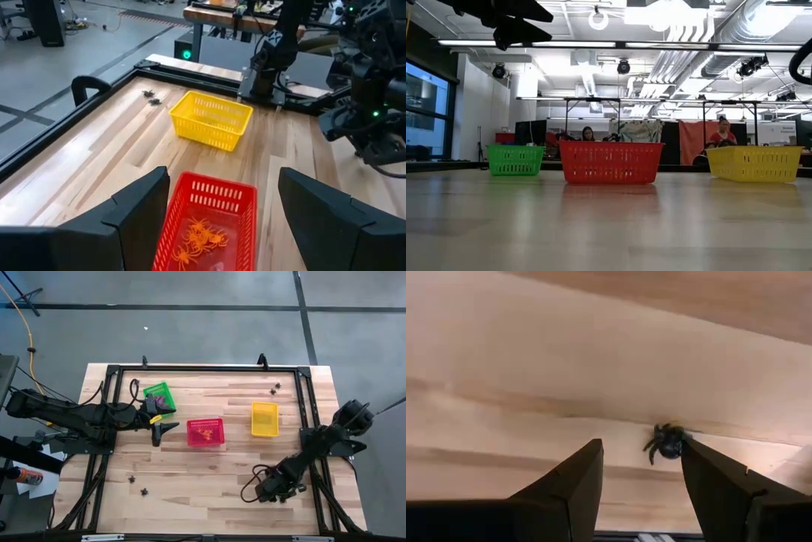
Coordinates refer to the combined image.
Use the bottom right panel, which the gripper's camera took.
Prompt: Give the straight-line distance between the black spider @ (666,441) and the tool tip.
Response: 0.4 in.

